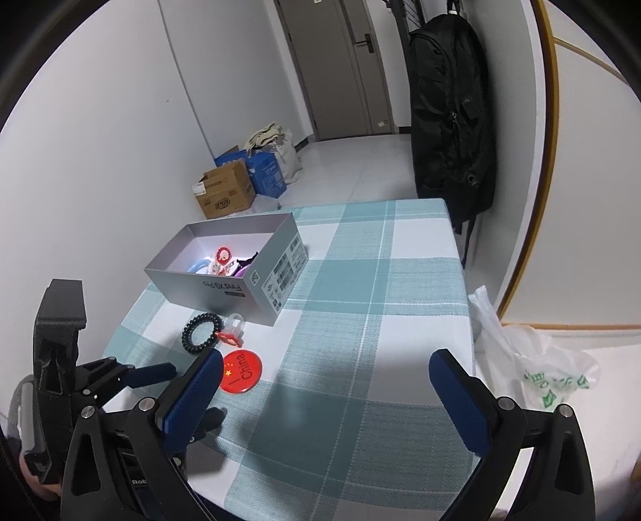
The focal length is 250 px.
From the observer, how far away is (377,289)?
0.23 m

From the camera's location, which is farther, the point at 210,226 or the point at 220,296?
the point at 210,226

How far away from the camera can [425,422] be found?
5.15 inches

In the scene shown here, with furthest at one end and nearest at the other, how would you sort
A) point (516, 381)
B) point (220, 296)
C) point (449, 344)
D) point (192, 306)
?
1. point (516, 381)
2. point (192, 306)
3. point (220, 296)
4. point (449, 344)

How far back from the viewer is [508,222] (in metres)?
0.34

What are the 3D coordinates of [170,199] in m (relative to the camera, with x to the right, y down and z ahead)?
(-0.785, -0.392, 1.008)

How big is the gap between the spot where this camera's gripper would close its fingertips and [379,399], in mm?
62

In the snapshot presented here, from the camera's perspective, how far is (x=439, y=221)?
275mm

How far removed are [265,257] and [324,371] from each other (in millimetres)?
106

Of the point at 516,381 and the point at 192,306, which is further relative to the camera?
the point at 516,381

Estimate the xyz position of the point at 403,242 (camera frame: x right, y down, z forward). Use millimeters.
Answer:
(85, -40, 265)

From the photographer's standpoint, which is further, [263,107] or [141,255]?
[263,107]

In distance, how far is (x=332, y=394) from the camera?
0.538 feet

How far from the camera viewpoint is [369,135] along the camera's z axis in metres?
2.19

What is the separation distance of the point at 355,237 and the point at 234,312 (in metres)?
0.16

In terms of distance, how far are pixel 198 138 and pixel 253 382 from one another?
1.43m

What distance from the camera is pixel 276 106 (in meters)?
1.77

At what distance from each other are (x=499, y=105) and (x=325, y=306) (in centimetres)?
43.0

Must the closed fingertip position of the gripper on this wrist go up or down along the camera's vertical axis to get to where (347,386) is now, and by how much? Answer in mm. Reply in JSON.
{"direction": "down", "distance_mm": 42}

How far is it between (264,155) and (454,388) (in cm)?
154.2

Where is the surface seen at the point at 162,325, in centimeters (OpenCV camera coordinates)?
(-21.0, 6.0, 26.0)

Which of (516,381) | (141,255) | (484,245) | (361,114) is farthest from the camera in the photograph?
(361,114)

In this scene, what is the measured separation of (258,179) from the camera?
126.7 centimetres

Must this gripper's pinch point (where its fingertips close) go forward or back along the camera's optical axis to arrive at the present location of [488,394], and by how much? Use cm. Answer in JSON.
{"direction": "back", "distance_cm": 6.5}

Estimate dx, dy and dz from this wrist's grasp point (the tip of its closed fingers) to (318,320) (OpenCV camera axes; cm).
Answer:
(-0.9, 0.1, 8.8)

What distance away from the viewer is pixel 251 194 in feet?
3.94

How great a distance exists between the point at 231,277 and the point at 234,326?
2.69 inches
